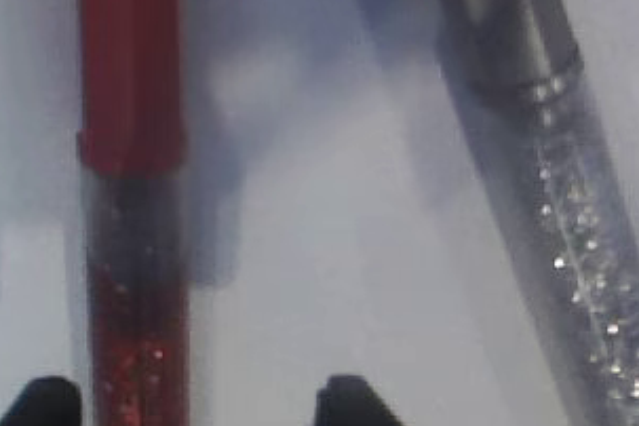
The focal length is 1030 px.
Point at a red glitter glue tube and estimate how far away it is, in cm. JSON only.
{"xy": [133, 300], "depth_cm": 13.7}
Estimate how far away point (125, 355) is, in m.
0.140
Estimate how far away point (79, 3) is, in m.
0.122
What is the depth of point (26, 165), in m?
0.139
